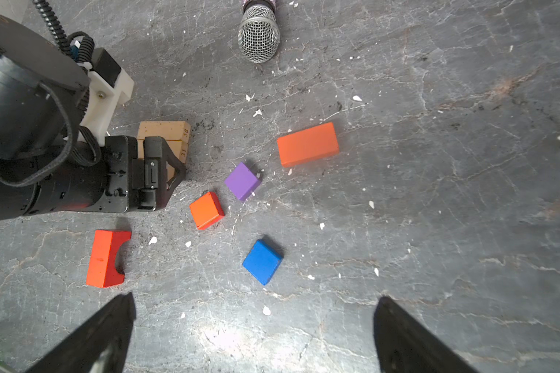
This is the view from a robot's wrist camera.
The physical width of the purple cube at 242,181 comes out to 3.0 centimeters.
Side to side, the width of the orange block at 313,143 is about 3.2 centimeters.
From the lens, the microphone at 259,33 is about 27.0 centimeters away.
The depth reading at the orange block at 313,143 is 25.3 centimeters.
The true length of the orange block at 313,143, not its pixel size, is 6.0 centimeters.
